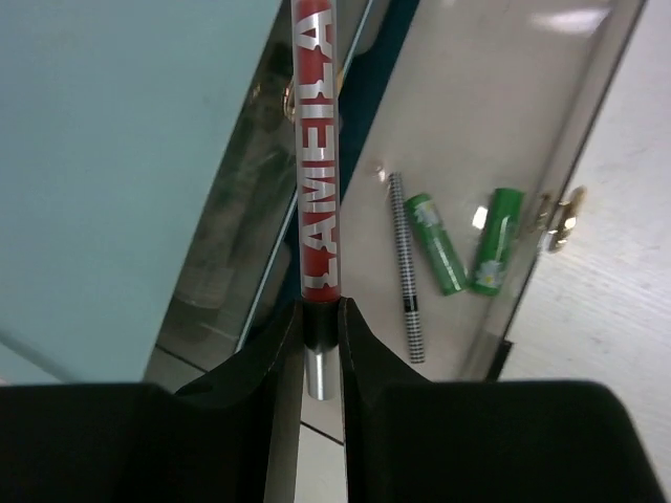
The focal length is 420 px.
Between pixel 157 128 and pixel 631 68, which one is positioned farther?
pixel 631 68

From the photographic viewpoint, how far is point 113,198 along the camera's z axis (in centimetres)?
16.5

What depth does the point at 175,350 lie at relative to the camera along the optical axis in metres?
0.224

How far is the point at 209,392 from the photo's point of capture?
0.070 m

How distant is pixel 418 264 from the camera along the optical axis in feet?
0.941

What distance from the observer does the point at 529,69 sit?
0.274 meters

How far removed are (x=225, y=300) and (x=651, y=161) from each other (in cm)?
26.7

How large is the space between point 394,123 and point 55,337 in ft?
0.788

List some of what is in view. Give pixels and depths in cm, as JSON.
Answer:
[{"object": "thin checkered pencil", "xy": [407, 272], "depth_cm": 28.7}, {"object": "brass latch", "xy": [567, 221], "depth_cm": 26.2}, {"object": "red pencil", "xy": [318, 157], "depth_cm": 12.9}, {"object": "teal box", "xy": [115, 136], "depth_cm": 16.6}]

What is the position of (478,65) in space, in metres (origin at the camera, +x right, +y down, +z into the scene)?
(0.097, -0.130, 0.283)

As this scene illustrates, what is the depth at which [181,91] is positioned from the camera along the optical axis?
0.158 m

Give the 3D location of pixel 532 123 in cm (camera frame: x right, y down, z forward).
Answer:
(12.9, -8.7, 27.2)

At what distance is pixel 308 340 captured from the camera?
0.460 ft

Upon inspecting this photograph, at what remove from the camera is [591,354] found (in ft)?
0.838

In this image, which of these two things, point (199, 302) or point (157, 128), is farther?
point (199, 302)

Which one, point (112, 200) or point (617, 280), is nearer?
point (112, 200)

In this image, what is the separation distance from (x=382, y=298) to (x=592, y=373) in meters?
0.140

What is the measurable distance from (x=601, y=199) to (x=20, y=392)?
0.299m
